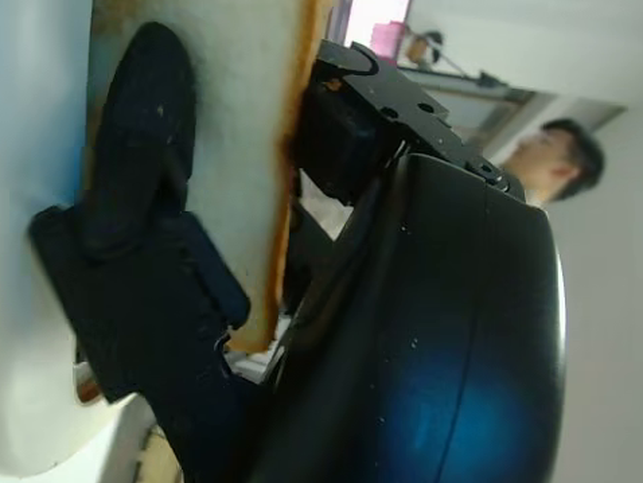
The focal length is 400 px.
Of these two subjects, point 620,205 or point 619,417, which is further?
point 620,205

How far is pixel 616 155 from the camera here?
10.137 feet

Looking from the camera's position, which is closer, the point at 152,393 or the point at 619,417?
the point at 152,393

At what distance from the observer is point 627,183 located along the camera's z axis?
2913 millimetres

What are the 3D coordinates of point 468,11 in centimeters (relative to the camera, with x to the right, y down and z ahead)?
(90.7, -143.0, 264.8)

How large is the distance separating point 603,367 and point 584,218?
3.599ft

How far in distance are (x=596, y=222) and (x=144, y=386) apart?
355.6cm

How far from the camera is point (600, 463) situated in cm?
242.3

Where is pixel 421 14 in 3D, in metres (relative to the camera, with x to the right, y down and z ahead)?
(0.639, -1.469, 2.720)

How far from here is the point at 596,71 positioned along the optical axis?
2.887 metres

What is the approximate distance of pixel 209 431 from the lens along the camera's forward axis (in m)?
0.069

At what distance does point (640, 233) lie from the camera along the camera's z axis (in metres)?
2.692

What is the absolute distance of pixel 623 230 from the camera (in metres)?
2.825

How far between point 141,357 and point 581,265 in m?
3.483

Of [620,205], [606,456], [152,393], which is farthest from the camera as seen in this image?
[620,205]

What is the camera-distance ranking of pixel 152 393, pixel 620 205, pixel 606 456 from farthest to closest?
pixel 620 205, pixel 606 456, pixel 152 393

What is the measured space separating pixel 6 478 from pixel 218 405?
1.262ft

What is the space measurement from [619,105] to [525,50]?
893mm

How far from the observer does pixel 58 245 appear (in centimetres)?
6.9

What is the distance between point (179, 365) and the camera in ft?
0.229

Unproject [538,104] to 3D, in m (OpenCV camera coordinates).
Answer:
(1.765, -1.123, 3.546)

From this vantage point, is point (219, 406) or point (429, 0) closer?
point (219, 406)

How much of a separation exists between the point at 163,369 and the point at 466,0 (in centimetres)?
305.9
